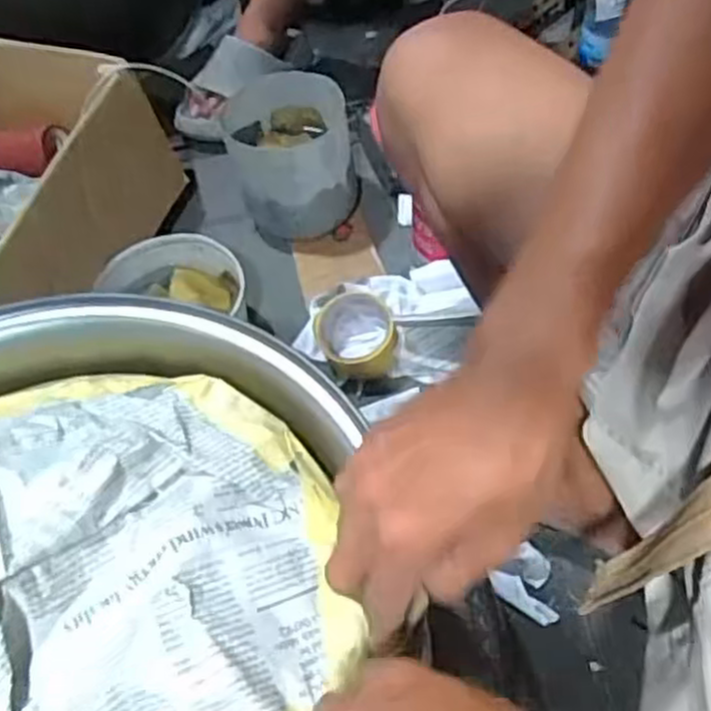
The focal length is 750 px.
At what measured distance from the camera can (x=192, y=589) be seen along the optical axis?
39.3 centimetres

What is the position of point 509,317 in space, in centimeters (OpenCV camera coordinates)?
(6.6, -1.6, 31.4)

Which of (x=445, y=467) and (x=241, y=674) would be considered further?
(x=241, y=674)

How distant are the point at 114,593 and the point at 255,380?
161 mm

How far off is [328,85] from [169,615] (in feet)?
2.393

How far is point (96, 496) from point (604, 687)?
0.474 m

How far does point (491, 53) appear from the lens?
0.457 meters

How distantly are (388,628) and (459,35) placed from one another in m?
0.348

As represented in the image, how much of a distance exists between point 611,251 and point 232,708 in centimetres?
27.8

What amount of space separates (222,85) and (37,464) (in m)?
0.779

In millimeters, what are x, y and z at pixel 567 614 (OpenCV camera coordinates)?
(198, 241, 678)

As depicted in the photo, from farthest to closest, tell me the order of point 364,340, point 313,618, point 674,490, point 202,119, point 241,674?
point 202,119
point 364,340
point 674,490
point 313,618
point 241,674

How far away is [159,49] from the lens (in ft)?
4.065

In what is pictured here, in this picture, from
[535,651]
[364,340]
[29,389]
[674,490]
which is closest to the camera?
[674,490]

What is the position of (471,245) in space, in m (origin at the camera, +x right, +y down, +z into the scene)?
(0.078, -0.072, 0.495)

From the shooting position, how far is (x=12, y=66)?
2.993ft

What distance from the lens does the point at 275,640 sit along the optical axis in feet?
1.326

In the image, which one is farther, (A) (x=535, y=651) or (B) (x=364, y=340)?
(B) (x=364, y=340)

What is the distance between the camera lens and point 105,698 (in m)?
0.355

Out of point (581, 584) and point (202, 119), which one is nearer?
point (581, 584)

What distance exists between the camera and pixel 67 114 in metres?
0.948

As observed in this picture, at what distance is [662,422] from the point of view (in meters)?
0.463

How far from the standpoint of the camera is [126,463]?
0.440m
